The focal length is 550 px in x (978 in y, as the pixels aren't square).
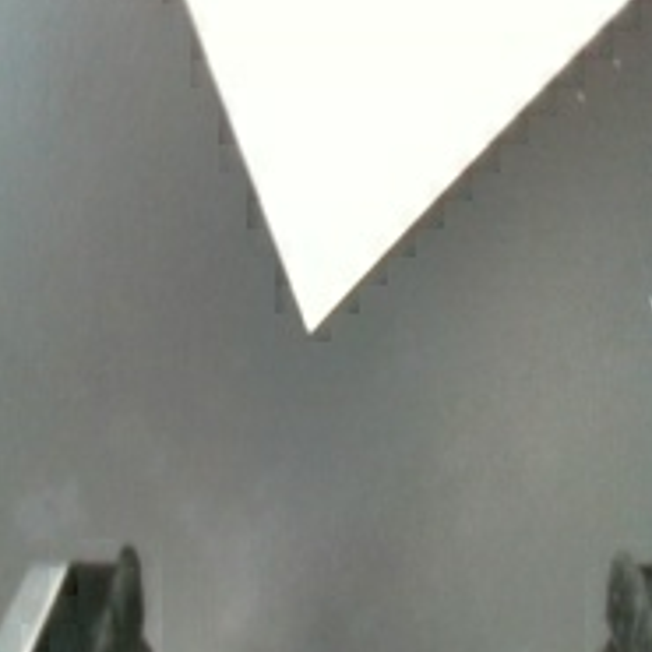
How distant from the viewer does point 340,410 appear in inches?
5.71

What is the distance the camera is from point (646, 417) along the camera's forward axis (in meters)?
0.152

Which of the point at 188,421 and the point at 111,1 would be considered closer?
the point at 111,1

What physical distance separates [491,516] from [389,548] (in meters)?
0.029

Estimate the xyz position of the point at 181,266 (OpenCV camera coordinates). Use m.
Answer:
(-0.035, -0.008, 0.135)

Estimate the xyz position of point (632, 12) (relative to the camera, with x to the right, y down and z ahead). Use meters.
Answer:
(0.073, -0.042, 0.130)

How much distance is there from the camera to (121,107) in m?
0.127

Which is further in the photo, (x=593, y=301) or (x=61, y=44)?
(x=593, y=301)

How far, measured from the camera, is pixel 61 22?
122 mm

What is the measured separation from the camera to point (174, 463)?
5.69 inches

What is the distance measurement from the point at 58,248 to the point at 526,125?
0.113m

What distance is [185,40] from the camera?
0.125 meters

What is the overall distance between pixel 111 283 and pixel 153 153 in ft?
0.069

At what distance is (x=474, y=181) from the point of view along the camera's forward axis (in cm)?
13.6

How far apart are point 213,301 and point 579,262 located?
0.305 feet

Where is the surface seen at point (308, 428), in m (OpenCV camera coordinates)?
(-0.005, 0.015, 0.145)

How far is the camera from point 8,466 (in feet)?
0.464

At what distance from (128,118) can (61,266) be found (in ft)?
0.085

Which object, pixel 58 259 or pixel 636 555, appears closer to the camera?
pixel 58 259

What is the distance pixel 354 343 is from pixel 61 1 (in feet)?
0.261

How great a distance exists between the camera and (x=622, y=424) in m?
0.152
